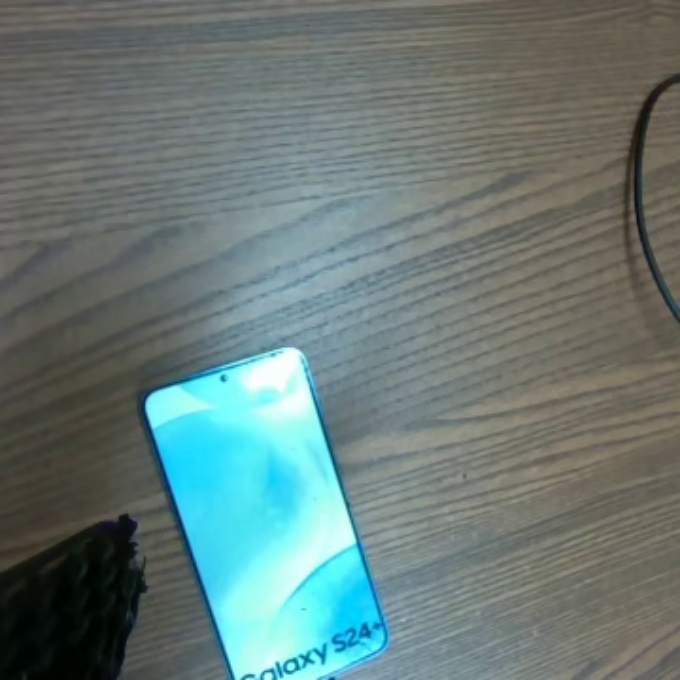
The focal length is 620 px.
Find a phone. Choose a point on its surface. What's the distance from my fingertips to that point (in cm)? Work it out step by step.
Where the fingertips would meet: pixel (426, 558), depth ≈ 9.5 cm
Phone: pixel (235, 424), depth ≈ 28.0 cm
Forward = object depth − fingertip depth = 28.0 − 9.5 = 18.5 cm
Right of the fingertips ≈ -8.9 cm
Down from the fingertips ≈ 0.4 cm
Distance = √(forward² + right² + down²) = √(18.5² + (-8.9)² + 0.4²) = 20.5 cm
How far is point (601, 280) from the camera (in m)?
0.36
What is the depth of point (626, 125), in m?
0.36
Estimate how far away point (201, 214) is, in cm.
28.5
